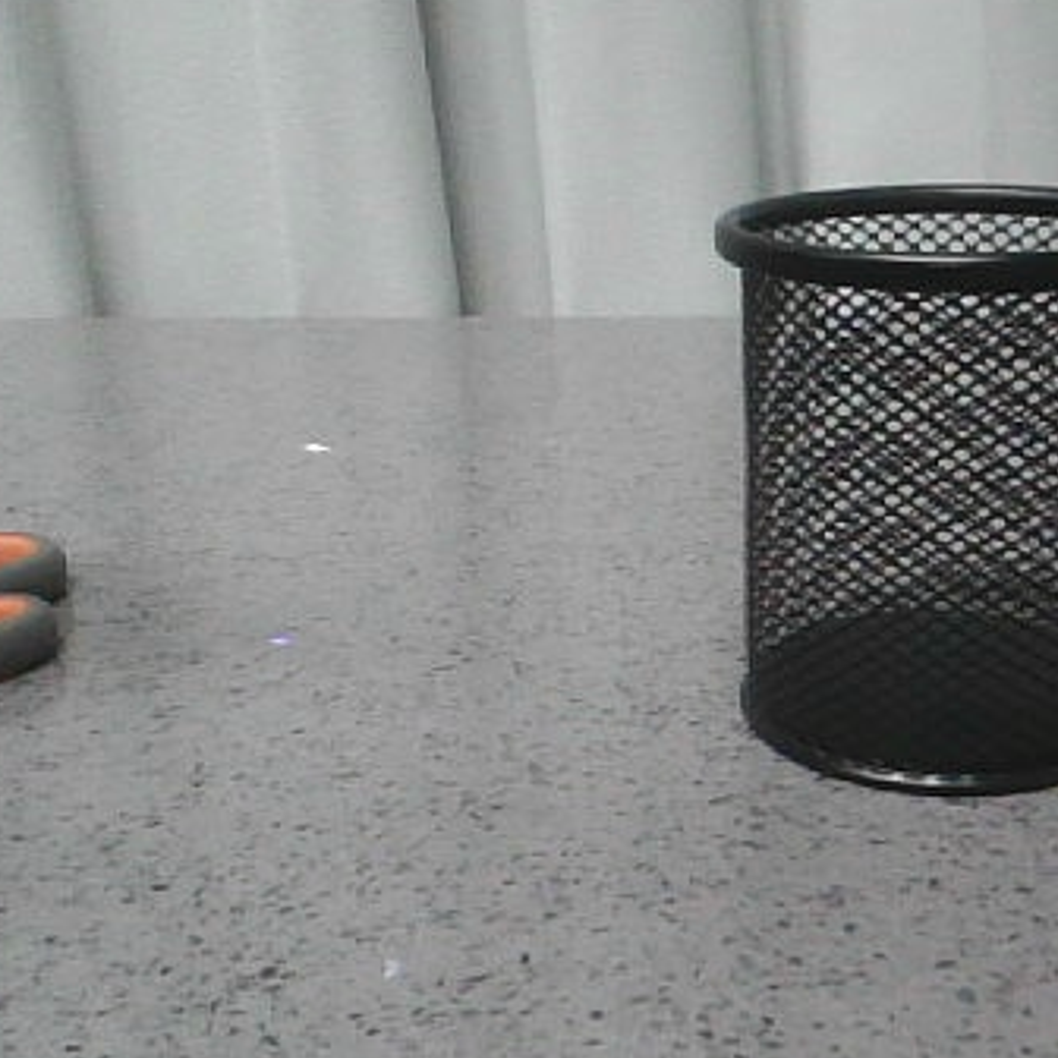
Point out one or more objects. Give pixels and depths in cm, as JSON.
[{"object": "grey-white curtain", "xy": [14, 121], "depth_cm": 64.0}, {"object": "black mesh pen bucket", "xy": [958, 514], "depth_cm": 25.9}]
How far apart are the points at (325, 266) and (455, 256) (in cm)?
6.4
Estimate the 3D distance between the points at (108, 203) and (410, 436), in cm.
17.5
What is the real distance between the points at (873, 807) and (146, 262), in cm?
56.2
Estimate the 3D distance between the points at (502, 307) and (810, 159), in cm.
15.8
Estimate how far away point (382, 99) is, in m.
0.636
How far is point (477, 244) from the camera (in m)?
0.707
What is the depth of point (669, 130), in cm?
64.3
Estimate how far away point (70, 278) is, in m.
0.670
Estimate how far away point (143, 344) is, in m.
0.714
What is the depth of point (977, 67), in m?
0.626
